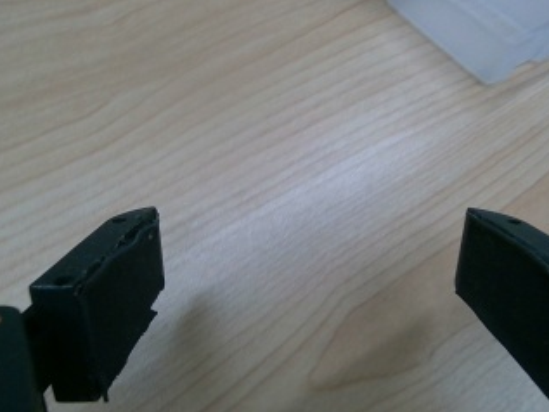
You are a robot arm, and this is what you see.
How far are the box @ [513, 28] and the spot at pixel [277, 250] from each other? About 12.2 cm, straight-line.
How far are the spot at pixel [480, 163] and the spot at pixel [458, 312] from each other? About 5.8 cm, straight-line.
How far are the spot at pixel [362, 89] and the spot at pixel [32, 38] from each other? About 15.3 cm, straight-line.
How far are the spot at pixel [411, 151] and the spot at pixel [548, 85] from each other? About 7.2 cm, straight-line.
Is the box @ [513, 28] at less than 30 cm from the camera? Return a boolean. true
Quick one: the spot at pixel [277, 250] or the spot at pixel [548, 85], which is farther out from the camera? Looks like the spot at pixel [548, 85].
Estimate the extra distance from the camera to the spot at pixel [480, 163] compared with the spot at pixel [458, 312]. 2.5 cm.
